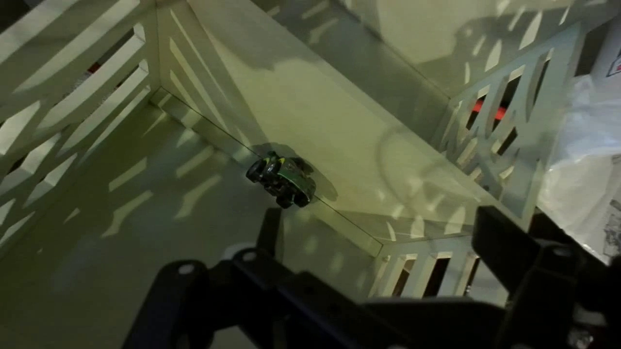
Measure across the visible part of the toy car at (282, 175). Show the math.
True size: about 7.7 cm
Edges: (261, 158), (311, 200)
Size in the image = sqrt((311 - 261)^2 + (200 - 158)^2) = 65 px
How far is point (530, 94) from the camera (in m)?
0.427
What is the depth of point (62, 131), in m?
0.307
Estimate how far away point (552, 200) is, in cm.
36.5
